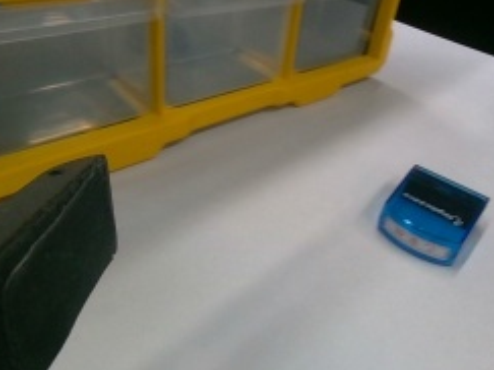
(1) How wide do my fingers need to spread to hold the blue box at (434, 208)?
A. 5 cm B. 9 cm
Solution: A.
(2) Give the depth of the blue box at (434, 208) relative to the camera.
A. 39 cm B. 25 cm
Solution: B.
